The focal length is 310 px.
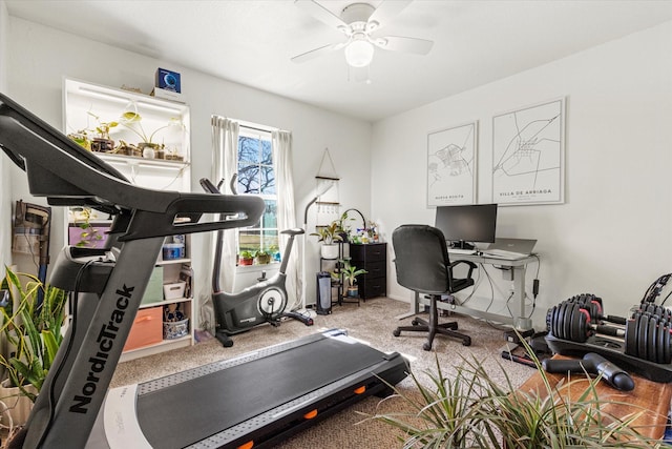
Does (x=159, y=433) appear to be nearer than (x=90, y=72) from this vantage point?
Yes

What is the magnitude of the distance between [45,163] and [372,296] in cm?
401

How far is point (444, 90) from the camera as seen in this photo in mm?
3678

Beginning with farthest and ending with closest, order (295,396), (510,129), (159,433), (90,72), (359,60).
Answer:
(510,129) → (90,72) → (359,60) → (295,396) → (159,433)

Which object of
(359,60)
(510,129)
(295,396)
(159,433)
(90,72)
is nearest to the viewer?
(159,433)

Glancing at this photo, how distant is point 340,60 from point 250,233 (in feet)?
7.06

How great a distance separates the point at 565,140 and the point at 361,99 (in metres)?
2.24

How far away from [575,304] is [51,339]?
239cm

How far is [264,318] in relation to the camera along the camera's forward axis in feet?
10.3

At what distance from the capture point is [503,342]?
9.45 feet

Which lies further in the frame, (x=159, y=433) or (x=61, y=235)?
(x=61, y=235)

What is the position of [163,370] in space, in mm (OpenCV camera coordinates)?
(-1302, 1100, 2324)

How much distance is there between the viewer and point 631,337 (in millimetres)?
1048

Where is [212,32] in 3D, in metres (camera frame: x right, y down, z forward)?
(-1.00, -1.56, 2.50)

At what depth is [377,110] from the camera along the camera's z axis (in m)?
4.35

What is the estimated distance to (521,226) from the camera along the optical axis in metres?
3.25

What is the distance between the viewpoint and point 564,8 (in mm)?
2250

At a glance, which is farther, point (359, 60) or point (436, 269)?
point (436, 269)

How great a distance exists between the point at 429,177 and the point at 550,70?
1.61m

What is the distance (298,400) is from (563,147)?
3169mm

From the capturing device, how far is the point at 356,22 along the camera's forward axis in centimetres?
215

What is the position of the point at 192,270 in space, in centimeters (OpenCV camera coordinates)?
(-129, 42, 278)

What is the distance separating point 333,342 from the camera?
93.9 inches
